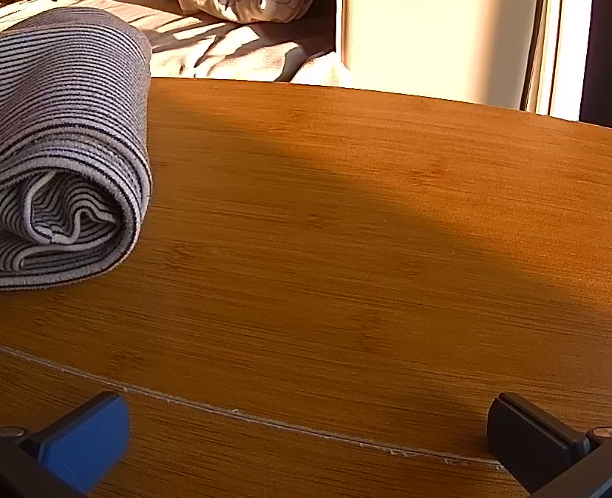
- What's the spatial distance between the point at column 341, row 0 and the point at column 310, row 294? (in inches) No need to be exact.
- About 20 inches.
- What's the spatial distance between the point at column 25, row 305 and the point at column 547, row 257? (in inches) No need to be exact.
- About 8 inches.
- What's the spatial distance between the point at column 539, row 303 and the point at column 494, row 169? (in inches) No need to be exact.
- About 4 inches.
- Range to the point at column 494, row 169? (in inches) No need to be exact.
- The point at column 494, row 169 sits about 11 inches away.
